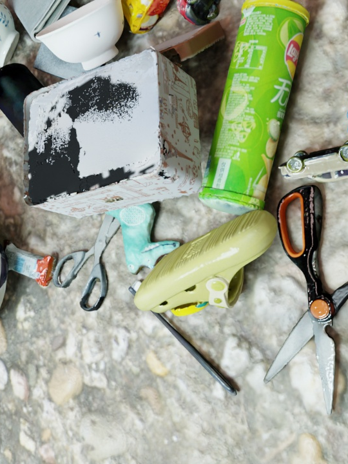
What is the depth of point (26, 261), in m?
0.797
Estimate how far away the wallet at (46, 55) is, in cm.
81.1
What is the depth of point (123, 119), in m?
0.573
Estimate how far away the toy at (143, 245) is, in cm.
70.6
